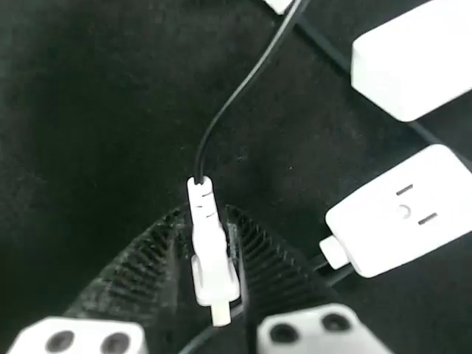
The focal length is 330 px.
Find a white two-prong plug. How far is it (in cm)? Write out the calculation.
Pixel: (209, 254)
Edges: (202, 183), (222, 326)
Apparent size = sqrt((222 - 202)^2 + (326 - 183)^2) = 144 px
True size: about 5.3 cm
Distance from the camera = focal length * true size / apparent size = 330 * 5.3 / 144 = 12.1 cm
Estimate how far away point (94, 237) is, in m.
0.15
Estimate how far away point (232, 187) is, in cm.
14.2
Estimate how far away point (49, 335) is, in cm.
7.2
